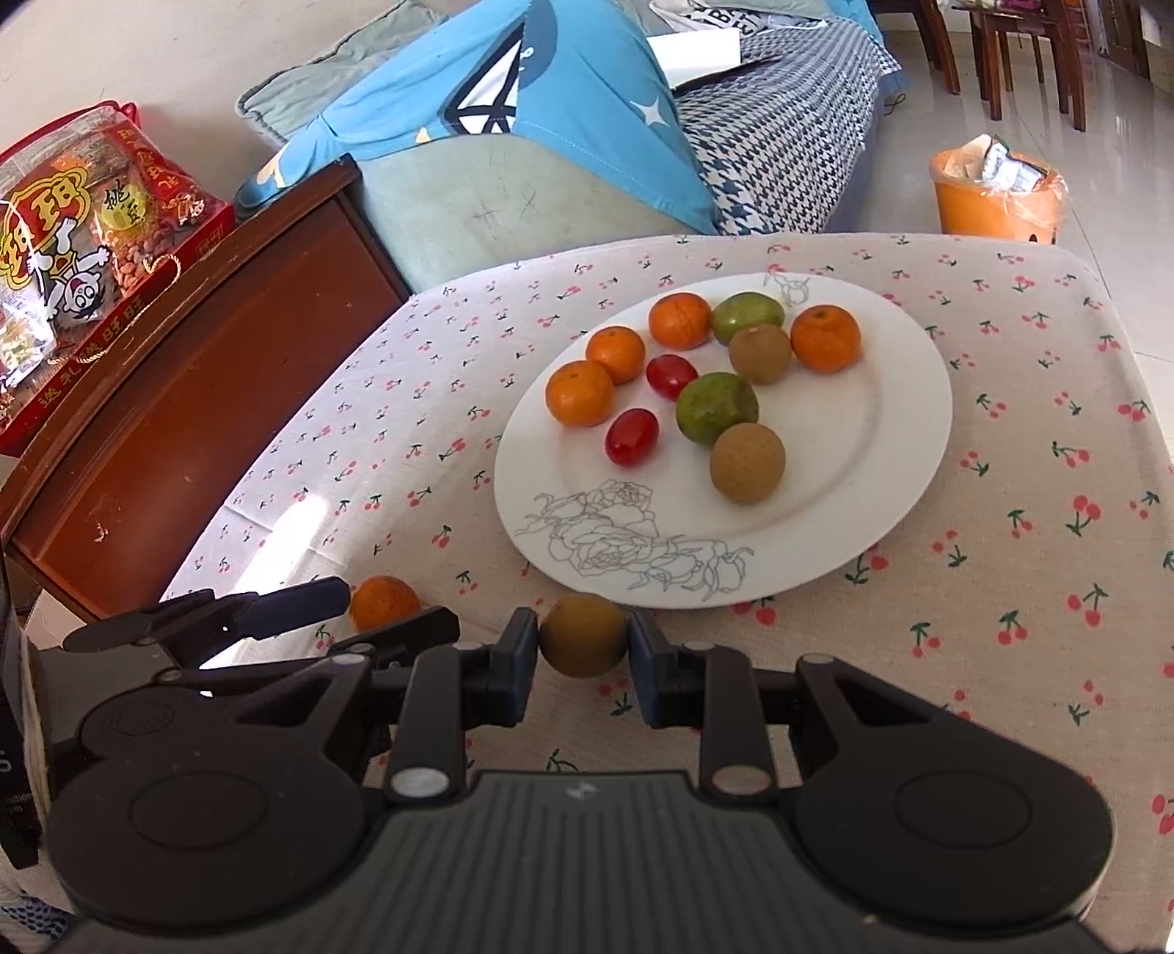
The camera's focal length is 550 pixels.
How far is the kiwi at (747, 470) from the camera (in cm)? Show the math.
True span ≈ 2.9 cm
Endpoints: (747, 423), (747, 504)
Span in pixels = 504 − 423 = 81 px
Distance = focal length × true span / span in pixels = 550 × 2.9 / 81 = 19.7 cm
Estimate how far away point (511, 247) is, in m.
0.437
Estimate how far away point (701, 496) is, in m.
0.207
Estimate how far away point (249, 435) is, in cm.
41.8
